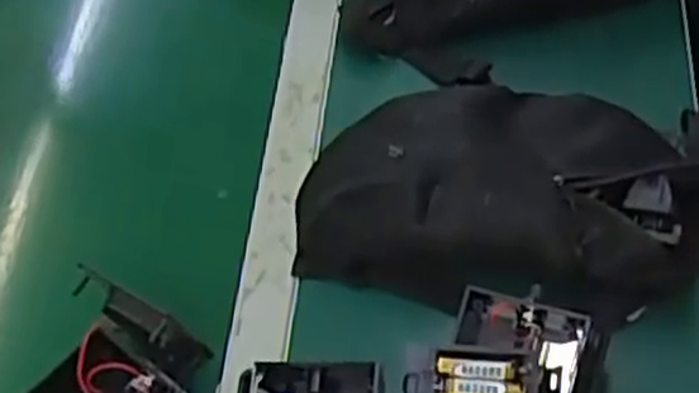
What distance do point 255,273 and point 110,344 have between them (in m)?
0.11

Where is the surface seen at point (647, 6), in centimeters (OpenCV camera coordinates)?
(25.7, -16.4, 80.2)

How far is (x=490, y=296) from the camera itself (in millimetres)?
598

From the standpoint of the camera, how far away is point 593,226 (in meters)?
0.60

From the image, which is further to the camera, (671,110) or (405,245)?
(671,110)

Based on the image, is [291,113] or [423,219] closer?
[423,219]

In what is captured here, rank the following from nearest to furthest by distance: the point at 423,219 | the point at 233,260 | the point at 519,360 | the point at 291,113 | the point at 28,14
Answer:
the point at 519,360
the point at 423,219
the point at 233,260
the point at 291,113
the point at 28,14

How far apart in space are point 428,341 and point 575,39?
0.30 m

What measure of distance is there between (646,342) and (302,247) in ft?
0.85

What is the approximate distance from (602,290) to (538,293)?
0.147 feet

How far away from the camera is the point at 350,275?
2.221ft

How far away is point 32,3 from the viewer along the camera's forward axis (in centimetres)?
101.8

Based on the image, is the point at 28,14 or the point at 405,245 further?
the point at 28,14

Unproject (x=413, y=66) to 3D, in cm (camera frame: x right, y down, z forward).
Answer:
(5.4, -10.7, 78.7)

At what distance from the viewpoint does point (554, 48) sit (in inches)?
30.92

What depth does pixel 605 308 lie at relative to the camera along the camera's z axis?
623 millimetres

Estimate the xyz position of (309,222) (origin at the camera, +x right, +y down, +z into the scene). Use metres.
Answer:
(-0.027, 0.018, 0.666)

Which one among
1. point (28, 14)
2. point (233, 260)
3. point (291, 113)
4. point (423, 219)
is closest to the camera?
point (423, 219)

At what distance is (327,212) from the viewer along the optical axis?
65.3 centimetres

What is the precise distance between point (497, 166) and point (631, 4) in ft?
0.92

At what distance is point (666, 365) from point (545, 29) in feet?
1.00

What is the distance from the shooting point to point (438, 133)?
63.0 cm

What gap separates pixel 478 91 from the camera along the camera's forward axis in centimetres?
69.1
